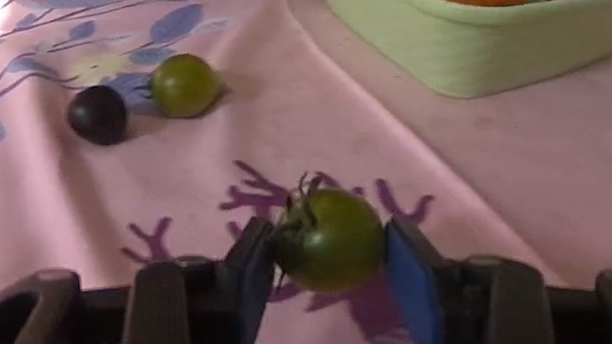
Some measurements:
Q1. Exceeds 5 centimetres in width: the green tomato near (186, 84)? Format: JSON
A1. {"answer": false}

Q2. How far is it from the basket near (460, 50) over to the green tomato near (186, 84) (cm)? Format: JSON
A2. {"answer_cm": 12}

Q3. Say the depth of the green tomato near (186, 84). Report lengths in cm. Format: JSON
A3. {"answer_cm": 26}

